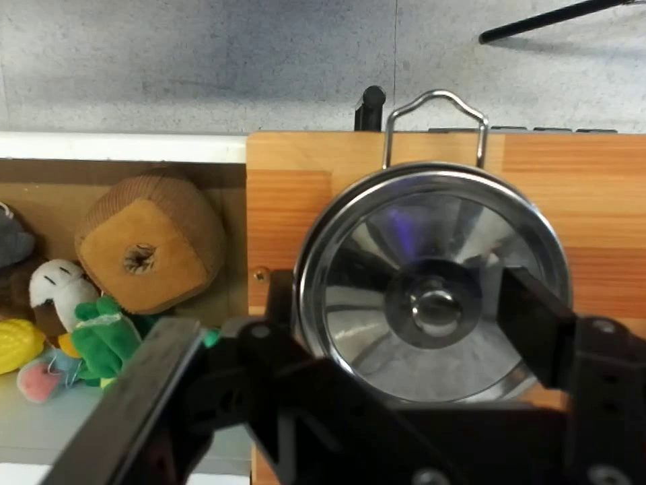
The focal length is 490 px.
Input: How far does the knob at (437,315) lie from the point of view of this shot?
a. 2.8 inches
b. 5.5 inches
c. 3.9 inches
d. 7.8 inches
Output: d
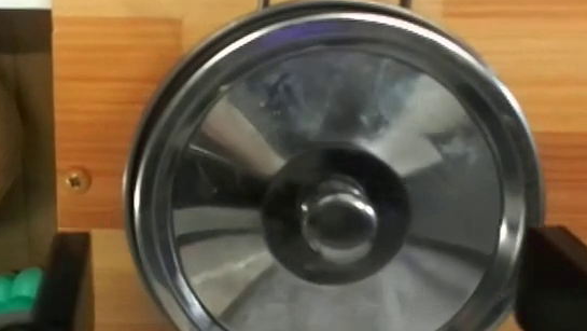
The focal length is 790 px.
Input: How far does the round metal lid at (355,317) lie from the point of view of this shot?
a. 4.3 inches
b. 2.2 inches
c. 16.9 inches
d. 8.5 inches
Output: d
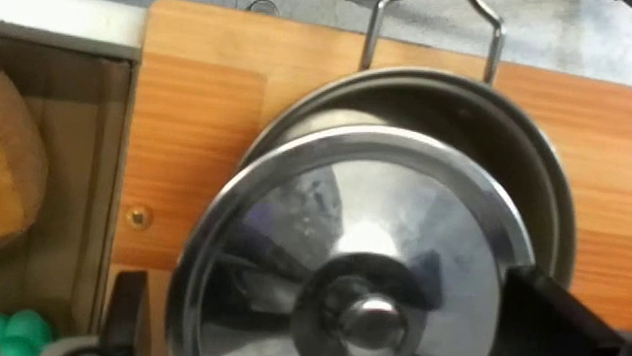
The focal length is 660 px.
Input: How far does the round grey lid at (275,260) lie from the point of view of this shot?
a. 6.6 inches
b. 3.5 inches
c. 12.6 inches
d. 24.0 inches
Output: a
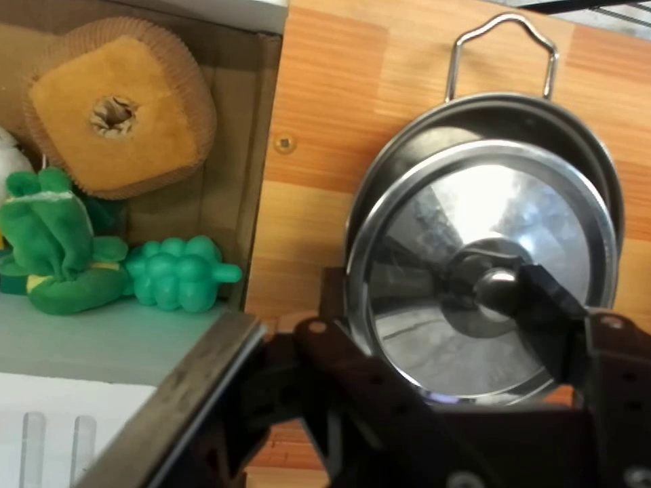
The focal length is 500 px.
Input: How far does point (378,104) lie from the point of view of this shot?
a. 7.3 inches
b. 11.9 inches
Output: a
